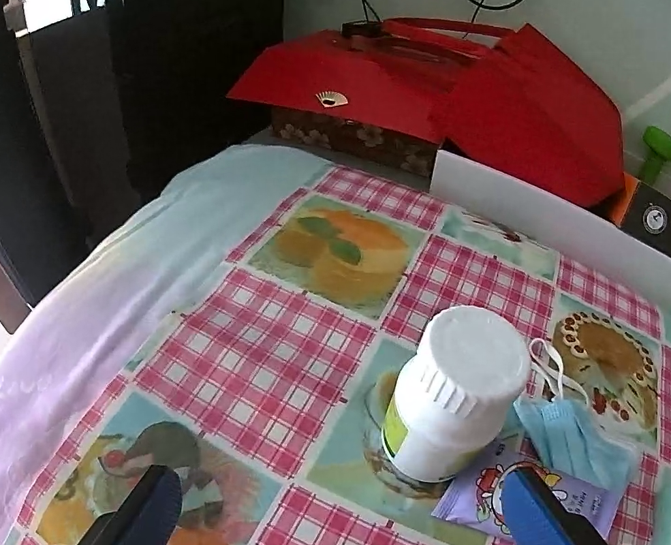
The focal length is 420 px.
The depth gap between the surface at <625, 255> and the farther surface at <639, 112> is fourteen centimetres.
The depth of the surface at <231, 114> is sixty-four centimetres.
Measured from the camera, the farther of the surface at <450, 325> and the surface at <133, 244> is the surface at <133, 244>.
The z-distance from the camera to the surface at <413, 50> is fifty-six centimetres.
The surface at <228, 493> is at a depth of twenty-one centimetres.
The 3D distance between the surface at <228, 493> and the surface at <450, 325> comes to fifteen centimetres.
